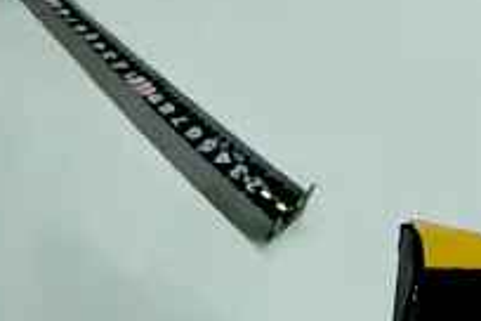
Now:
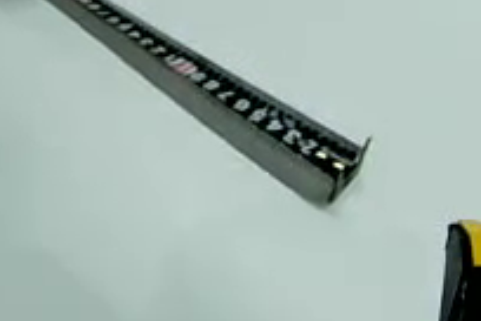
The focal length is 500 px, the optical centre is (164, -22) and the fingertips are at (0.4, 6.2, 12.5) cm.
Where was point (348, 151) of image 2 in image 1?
[292, 193]
